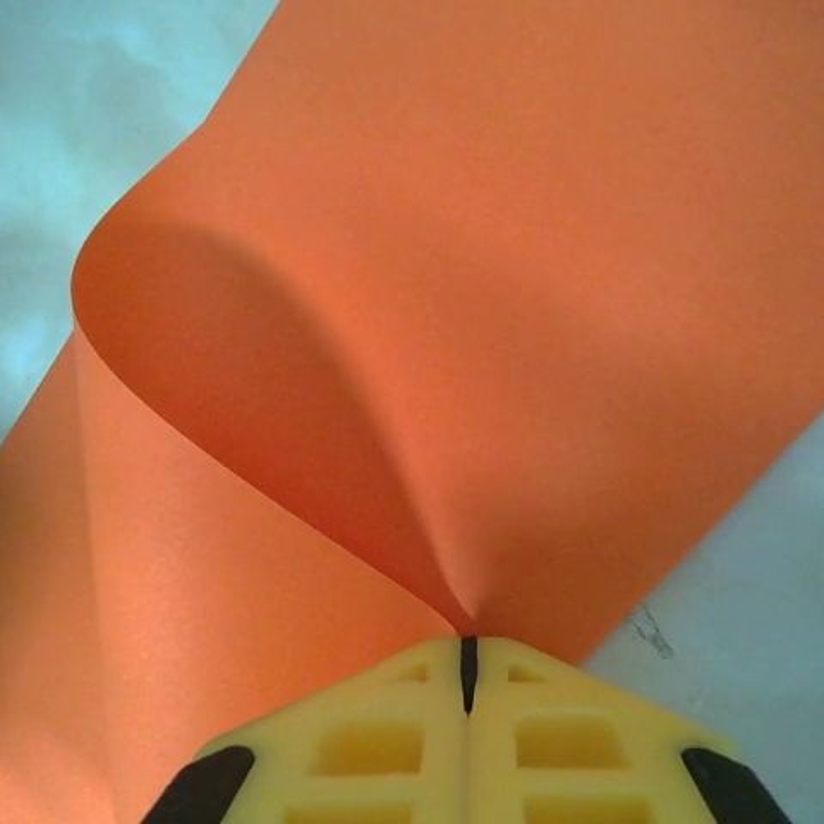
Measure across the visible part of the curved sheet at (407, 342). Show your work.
Physical span ≈ 9.5 cm
Endpoints: (191, 136), (656, 580)
Apparent span = sqrt((656 - 191)^2 + (580 - 136)^2) = 643 px
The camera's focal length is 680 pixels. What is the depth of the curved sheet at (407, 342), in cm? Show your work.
Distance = focal length * physical span / apparent span = 680 * 9.5 / 643 = 10.0 cm
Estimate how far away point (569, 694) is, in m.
0.07
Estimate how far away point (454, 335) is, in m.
0.09
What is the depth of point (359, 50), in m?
0.10
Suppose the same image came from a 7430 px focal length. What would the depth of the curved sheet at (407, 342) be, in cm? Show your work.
Distance = focal length * physical span / apparent span = 7430 * 9.5 / 643 = 109.8 cm
